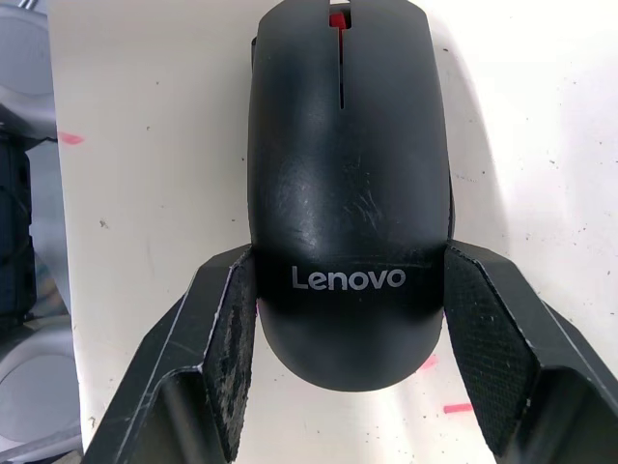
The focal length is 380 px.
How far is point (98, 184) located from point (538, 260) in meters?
0.156

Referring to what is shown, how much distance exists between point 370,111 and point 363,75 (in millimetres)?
10

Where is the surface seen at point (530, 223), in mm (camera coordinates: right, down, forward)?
(76, -1, 128)

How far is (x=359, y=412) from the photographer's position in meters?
0.125

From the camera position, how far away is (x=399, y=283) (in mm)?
86

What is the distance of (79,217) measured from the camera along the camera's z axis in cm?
13.4

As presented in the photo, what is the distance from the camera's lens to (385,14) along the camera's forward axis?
10.5 cm

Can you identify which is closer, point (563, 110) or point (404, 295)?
point (404, 295)

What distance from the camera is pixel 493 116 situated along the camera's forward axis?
5.22 inches

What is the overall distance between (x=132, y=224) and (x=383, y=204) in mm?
91

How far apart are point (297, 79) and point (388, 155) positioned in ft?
0.103

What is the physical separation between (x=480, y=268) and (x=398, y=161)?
0.032 meters

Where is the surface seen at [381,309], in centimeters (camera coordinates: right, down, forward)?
(1.7, 1.9, 8.5)

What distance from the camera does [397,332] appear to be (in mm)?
87

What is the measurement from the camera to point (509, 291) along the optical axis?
67 millimetres

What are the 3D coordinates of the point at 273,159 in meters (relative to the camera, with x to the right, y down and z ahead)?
(-0.009, -0.017, 0.097)

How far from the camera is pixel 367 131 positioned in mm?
93

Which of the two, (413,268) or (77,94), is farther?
(77,94)

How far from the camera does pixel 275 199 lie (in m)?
0.094

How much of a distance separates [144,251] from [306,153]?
74 mm

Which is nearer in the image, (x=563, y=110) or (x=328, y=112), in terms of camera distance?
(x=328, y=112)
